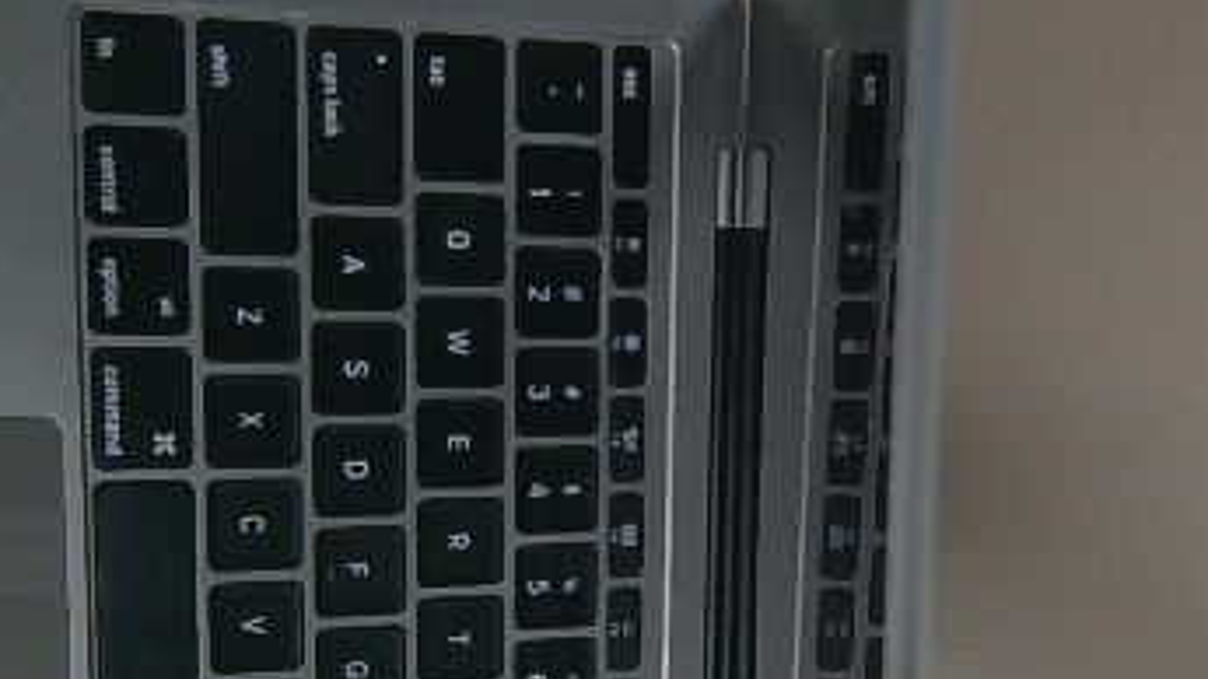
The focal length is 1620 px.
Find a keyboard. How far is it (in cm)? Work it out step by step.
Pixel: (372, 267)
Opposite edges: (96, 645), (656, 645)
Span in pixels = 656 − 96 = 560 px
Physical span ≈ 10.3 cm
Distance = focal length × physical span ÷ span in pixels = 1620 × 10.3 ÷ 560 = 29.8 cm
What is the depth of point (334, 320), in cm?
29.3
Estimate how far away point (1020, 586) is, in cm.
35.9
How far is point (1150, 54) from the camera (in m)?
0.351
